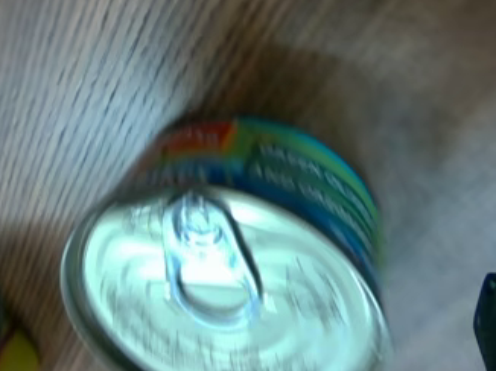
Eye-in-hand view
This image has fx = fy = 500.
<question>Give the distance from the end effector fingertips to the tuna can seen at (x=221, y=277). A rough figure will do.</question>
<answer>1 cm.</answer>
